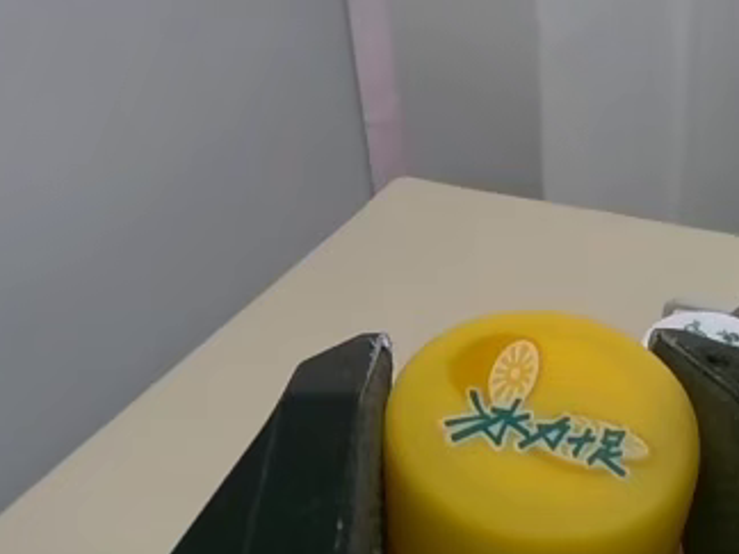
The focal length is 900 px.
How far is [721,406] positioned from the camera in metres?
0.08

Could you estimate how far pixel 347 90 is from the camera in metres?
1.03

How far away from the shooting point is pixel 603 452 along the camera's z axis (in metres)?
0.08

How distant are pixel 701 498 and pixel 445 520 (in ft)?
0.08

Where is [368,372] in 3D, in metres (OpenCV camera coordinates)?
(0.000, 0.009, 0.083)

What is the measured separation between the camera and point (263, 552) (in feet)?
0.21

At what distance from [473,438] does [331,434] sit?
0.049ft

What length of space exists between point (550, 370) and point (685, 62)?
1.04 m

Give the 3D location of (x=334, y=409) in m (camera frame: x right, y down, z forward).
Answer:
(-0.003, 0.011, 0.077)

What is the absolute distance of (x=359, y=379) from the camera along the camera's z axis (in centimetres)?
8.2

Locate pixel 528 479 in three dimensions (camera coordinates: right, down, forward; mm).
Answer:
(14, 18, 77)

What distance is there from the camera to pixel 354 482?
0.07 m

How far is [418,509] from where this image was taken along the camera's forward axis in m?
0.08

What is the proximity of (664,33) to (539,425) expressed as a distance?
3.263ft

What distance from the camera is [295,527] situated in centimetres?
6.5

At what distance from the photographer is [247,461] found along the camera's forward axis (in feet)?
0.24
